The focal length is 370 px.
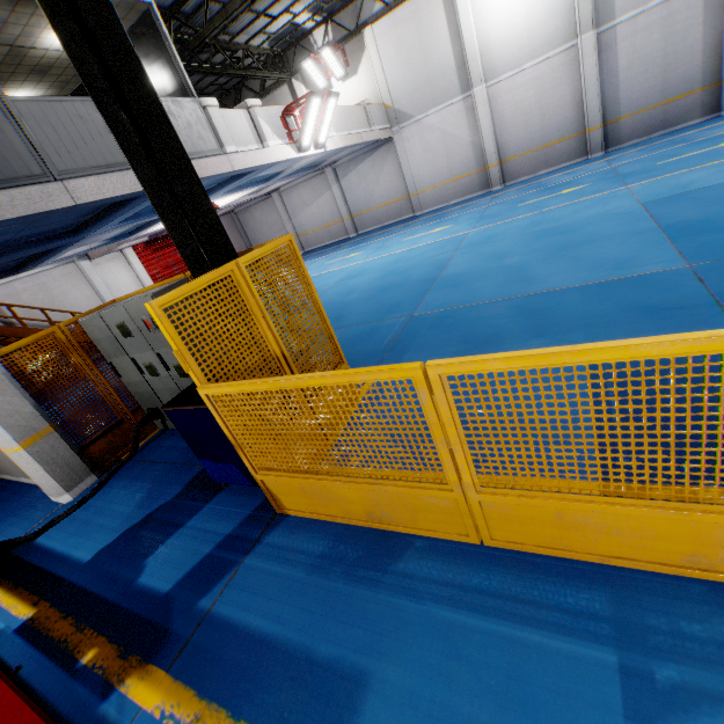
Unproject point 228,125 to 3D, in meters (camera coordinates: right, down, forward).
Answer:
(-3.36, -5.96, 9.38)

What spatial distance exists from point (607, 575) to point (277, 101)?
2359 centimetres

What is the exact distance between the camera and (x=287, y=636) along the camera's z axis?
99.7 inches

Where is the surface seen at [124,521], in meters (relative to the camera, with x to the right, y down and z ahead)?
(-2.87, 1.93, 4.45)

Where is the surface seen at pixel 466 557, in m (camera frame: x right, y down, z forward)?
(0.73, 1.36, 2.57)

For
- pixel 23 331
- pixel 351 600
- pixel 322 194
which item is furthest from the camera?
pixel 322 194

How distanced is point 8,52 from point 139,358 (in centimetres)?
744

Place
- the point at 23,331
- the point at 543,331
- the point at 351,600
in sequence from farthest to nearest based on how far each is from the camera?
the point at 23,331
the point at 543,331
the point at 351,600

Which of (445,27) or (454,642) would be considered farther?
(445,27)

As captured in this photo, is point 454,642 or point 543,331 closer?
point 454,642

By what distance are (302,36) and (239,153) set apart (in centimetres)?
1266

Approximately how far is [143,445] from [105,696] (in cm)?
420

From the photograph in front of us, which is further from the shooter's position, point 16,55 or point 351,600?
point 16,55

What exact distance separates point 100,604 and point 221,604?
143cm

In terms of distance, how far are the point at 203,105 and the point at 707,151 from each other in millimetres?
12701

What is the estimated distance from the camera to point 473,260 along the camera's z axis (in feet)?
28.8

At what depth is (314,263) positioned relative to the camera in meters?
17.7

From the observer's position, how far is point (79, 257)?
16.4 meters

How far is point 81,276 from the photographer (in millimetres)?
16521

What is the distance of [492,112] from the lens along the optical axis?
15993mm

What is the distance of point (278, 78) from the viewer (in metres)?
17.7

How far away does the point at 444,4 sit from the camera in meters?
14.8

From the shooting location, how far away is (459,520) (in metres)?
2.61
